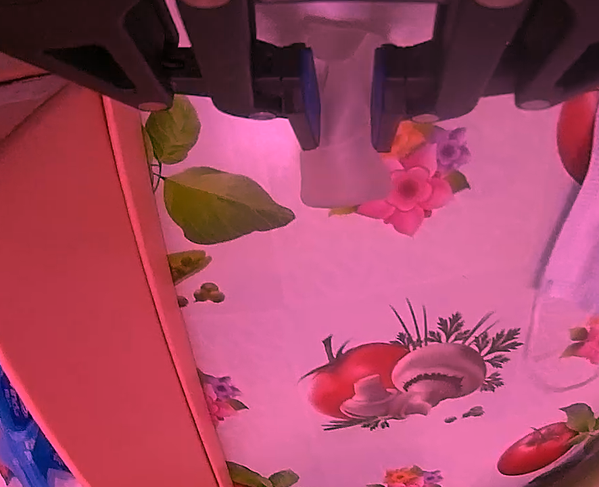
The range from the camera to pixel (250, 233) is 0.21 m.
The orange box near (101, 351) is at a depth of 0.14 m.
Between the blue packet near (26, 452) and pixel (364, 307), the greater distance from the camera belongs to pixel (364, 307).
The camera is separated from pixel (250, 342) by 0.25 m.
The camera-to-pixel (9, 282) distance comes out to 0.09 m.
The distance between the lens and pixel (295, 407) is 0.28 m.
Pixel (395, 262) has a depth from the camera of 0.23 m.
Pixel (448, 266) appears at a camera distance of 0.23 m.
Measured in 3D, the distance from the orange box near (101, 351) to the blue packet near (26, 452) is 0.07 m.
